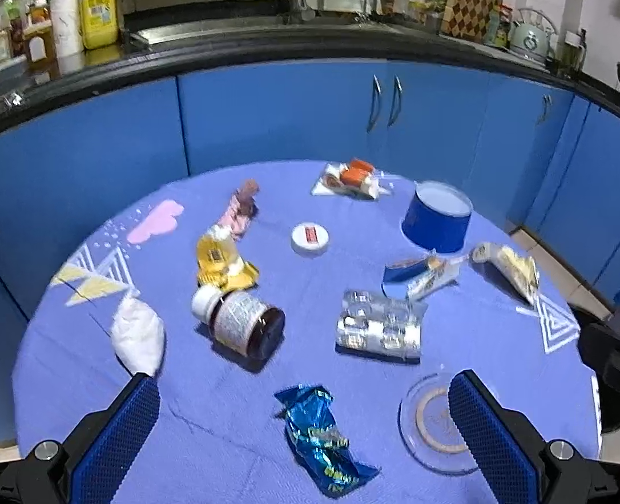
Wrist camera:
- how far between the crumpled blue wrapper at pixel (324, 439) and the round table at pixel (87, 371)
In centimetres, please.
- Approx. 19.7 centimetres.
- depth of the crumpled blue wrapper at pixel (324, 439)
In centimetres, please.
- Approx. 19.4 centimetres.
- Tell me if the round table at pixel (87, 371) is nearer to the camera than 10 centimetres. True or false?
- False.
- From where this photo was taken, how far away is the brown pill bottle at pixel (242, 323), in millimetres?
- Approx. 242 millimetres.
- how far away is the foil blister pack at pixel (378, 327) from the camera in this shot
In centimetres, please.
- Approx. 29.5 centimetres.
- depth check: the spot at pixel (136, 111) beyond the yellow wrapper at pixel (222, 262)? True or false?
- True.
